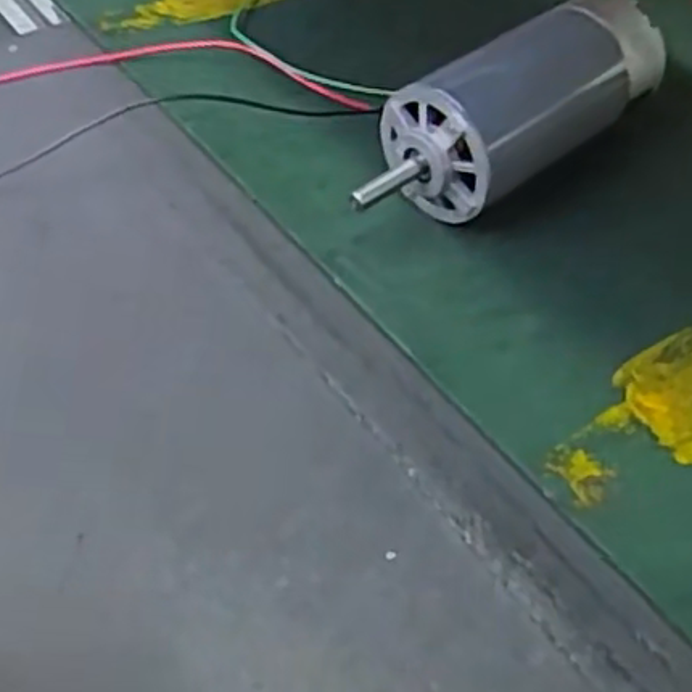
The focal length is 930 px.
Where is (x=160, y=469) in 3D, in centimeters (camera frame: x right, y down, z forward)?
(-8.6, 5.6, 43.2)

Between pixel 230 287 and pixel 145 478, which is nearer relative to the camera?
pixel 145 478

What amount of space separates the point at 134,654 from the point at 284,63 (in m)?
0.424

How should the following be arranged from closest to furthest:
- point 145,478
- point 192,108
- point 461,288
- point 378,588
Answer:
1. point 378,588
2. point 145,478
3. point 461,288
4. point 192,108

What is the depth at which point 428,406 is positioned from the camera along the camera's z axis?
44.2 cm

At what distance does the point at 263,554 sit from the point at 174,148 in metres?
0.280

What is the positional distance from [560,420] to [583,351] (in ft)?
0.163

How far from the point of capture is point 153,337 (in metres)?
0.491

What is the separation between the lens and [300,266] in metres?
0.508

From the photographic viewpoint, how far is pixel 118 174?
0.570m

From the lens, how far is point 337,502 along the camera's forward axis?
0.412m

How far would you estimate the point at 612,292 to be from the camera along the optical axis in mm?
495

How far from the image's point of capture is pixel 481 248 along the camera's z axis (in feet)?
1.729

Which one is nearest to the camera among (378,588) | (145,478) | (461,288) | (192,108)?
(378,588)

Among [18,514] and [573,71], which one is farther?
[573,71]

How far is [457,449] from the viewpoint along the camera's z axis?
427 mm

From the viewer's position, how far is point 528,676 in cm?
35.9

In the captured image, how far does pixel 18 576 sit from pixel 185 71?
389 millimetres

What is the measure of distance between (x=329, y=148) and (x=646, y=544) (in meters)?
0.314

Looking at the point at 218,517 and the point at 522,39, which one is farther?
the point at 522,39

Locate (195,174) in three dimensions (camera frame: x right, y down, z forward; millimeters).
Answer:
(-90, -103, 552)

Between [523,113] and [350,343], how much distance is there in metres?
0.178

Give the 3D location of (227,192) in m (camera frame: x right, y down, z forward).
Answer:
(-0.069, -0.090, 0.543)
